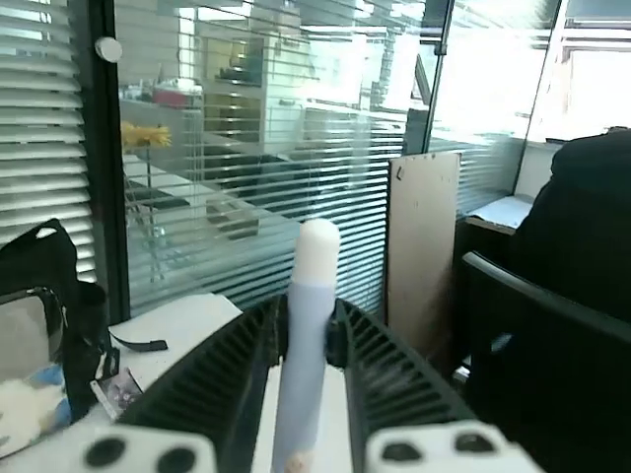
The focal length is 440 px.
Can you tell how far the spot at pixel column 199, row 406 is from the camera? 8.7 cm
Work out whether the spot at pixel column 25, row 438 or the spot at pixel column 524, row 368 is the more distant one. the spot at pixel column 524, row 368
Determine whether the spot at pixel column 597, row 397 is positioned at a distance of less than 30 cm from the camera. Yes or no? no
